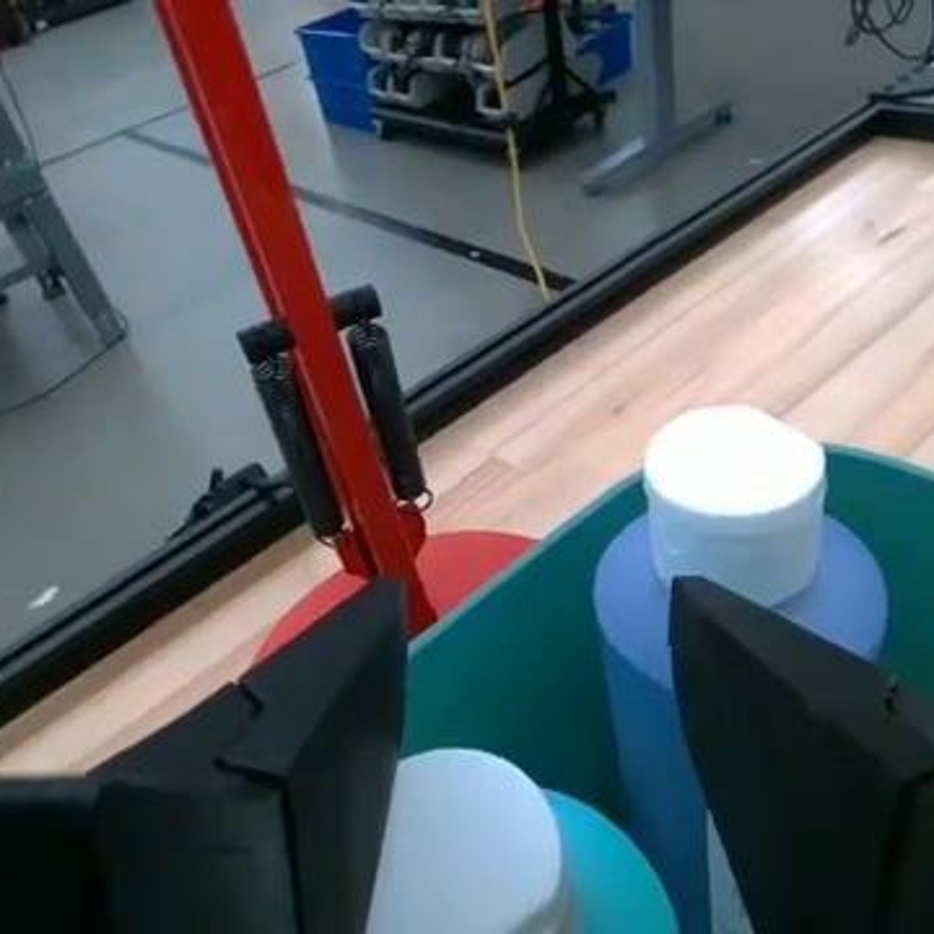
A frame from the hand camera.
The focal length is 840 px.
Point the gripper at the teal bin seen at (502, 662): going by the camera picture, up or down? It's down.
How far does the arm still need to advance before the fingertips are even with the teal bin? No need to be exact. That'd be 7 centimeters.
